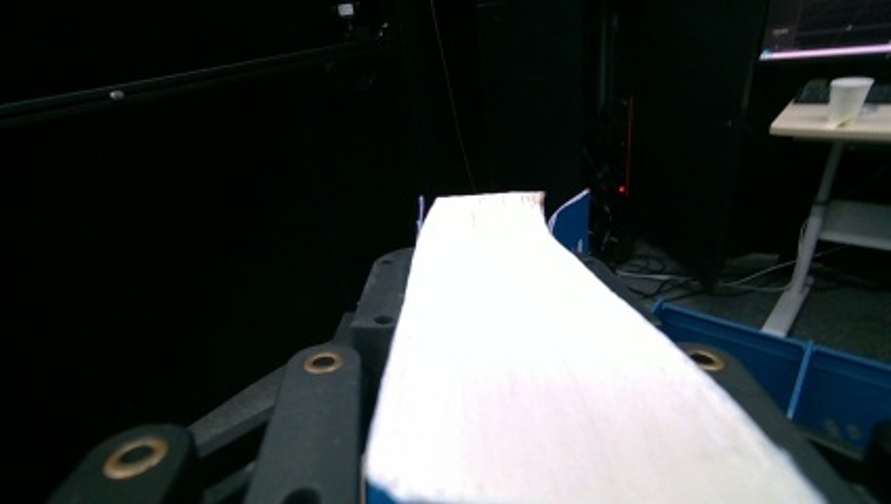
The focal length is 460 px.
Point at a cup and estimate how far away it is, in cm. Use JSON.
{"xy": [847, 99], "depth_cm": 109.7}
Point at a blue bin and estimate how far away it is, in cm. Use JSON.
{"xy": [799, 355], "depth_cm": 26.3}
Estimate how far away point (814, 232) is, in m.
1.53
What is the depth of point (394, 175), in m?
1.62
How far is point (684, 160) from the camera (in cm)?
166.1
